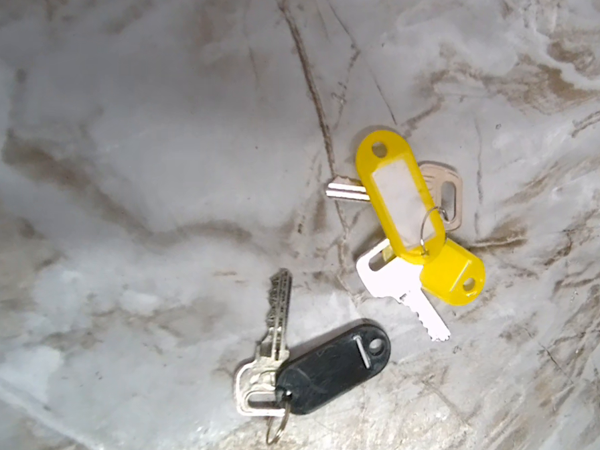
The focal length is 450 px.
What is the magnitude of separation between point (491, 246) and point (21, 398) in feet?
0.58

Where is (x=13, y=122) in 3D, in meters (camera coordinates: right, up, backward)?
(-0.077, 0.025, -0.158)

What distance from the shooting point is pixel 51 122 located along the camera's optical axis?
159 millimetres

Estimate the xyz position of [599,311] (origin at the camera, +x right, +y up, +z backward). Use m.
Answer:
(0.147, -0.038, -0.193)

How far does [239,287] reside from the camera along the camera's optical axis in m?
0.17

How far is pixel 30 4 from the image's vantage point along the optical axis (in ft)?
0.51

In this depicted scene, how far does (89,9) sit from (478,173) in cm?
13.5

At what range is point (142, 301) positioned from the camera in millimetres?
168

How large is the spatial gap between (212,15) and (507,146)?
0.11m

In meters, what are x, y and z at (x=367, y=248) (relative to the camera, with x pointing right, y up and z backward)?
(0.027, -0.009, -0.175)

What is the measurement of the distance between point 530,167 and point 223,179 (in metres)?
0.12

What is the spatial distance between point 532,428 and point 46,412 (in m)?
0.20

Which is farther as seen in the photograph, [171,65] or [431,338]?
[431,338]

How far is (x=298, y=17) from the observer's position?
16.4 centimetres

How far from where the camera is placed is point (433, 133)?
173 mm

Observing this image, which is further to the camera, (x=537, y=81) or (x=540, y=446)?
(x=540, y=446)

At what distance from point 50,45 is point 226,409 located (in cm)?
11.9

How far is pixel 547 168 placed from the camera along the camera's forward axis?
0.594 ft

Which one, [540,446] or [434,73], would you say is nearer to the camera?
[434,73]

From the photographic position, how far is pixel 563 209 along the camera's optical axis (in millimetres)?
184

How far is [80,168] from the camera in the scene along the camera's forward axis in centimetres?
16.1
